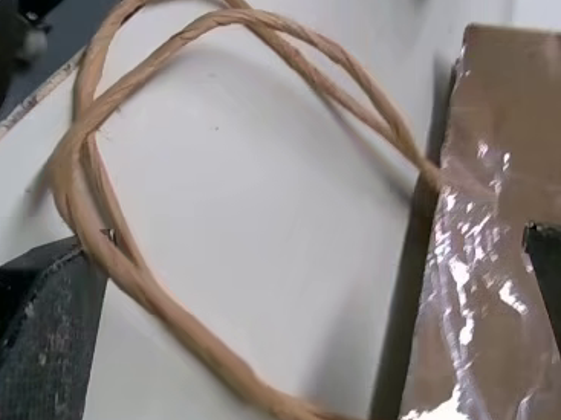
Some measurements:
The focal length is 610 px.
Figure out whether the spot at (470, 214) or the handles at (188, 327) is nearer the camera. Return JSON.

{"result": "handles at (188, 327)"}

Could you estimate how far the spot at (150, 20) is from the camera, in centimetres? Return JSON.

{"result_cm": 12.8}

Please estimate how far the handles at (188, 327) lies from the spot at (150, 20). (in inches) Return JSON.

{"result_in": 2.6}

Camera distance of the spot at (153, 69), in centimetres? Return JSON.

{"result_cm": 12.2}

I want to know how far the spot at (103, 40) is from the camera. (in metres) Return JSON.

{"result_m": 0.117}

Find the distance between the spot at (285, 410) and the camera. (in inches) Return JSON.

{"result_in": 4.6}

